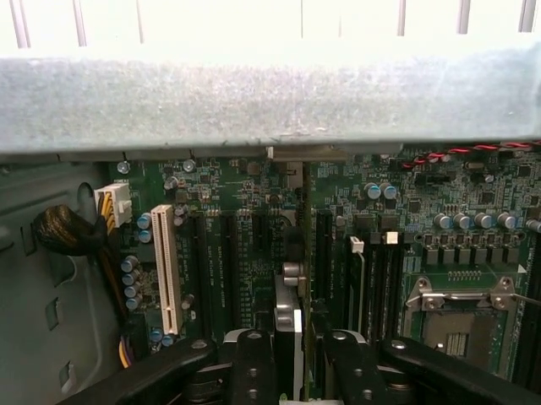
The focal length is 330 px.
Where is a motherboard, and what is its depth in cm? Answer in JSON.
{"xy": [410, 245], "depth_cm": 21.8}
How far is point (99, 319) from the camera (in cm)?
20.9
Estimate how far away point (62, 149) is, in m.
0.057
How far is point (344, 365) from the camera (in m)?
0.086
